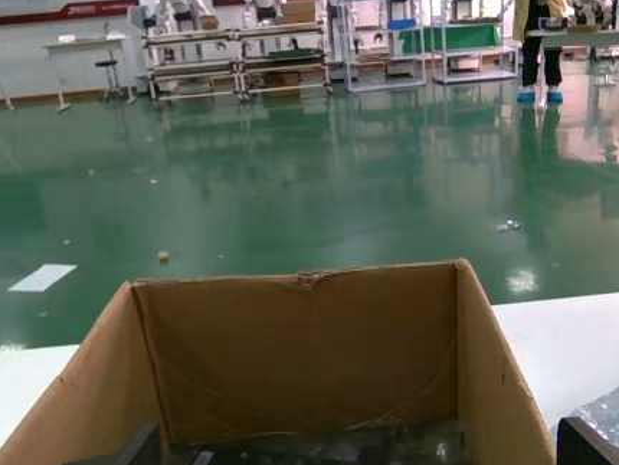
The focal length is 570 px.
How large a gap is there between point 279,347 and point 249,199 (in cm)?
292.4

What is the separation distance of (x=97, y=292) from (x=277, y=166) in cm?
172.8

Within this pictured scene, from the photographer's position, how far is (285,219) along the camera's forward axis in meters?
2.988

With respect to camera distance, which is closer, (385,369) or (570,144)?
(385,369)

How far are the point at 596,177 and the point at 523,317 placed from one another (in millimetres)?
2933

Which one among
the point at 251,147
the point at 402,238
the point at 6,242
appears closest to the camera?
the point at 402,238

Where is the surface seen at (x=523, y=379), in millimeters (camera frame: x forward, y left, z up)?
(268, -102, -70)

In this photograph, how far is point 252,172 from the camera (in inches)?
148.89

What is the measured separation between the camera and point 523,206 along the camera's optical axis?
112.14 inches

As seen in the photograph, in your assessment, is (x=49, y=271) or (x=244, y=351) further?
(x=49, y=271)

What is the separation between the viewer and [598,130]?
4.013m

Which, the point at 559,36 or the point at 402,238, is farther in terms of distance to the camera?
the point at 559,36

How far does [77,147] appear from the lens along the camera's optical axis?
476.4 cm

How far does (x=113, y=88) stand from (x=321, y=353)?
6.696 m

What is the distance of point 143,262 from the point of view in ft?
8.763

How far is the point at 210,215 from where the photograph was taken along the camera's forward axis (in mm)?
3155

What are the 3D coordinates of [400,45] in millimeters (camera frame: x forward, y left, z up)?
(5958, -989, 2025)

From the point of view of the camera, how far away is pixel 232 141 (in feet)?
14.915

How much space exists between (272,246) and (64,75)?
16.259 feet

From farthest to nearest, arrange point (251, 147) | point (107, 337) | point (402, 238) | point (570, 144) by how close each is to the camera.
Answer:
1. point (251, 147)
2. point (570, 144)
3. point (402, 238)
4. point (107, 337)

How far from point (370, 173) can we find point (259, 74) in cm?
319.2

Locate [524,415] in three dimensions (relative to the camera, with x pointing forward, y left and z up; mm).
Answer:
(263, -101, -85)

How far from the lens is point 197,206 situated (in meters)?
3.292
